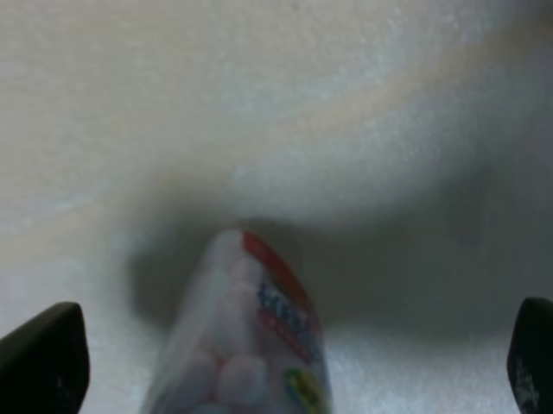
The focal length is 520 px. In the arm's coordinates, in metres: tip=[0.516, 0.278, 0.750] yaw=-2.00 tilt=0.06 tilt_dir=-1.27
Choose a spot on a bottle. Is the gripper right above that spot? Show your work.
Bottle: pixel (245, 345)
Going straight down, the gripper lands at: (295, 337)
Gap right in the picture: about -0.012 m
Gap up in the picture: about 0.007 m
Picture right, in the arm's axes = (cos(yaw), sin(yaw)) = (cos(-2.00), sin(-2.00)) = (-0.416, -0.909)
Picture up, in the arm's axes = (-sin(yaw), cos(yaw)) = (0.909, -0.416)
Move = gap right * picture right + gap up * picture up = -0.012 * (-0.416, -0.909) + 0.007 * (0.909, -0.416) = (0.011, 0.008) m
Target = tip + move = (0.516, 0.278) + (0.011, 0.008) = (0.527, 0.286) m
Distance to move = sqrt(0.011^2 + 0.008^2) = 0.014 m
Lined up (within 0.02 m)? 0.014 < 0.02, so yes
